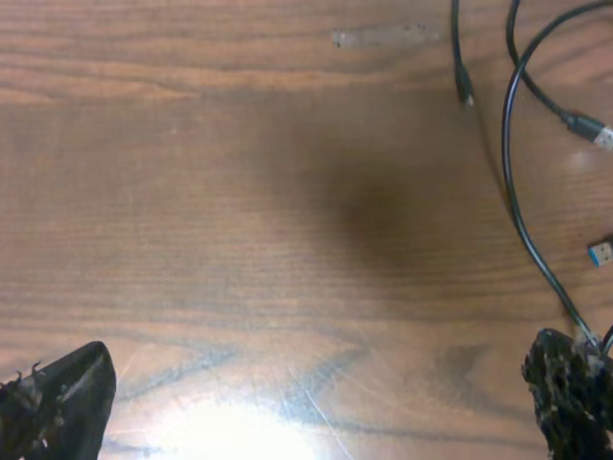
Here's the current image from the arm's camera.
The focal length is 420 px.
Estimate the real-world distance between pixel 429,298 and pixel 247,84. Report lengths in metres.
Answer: About 0.198 metres, straight-line.
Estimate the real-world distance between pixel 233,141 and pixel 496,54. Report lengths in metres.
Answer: About 0.205 metres, straight-line.
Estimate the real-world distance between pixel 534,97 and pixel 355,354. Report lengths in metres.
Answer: About 0.223 metres, straight-line.
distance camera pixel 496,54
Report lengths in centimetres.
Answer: Looks like 30.6 centimetres.
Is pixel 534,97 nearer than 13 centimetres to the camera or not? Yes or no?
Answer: no
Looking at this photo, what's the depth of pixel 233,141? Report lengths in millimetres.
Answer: Estimated at 294 millimetres.
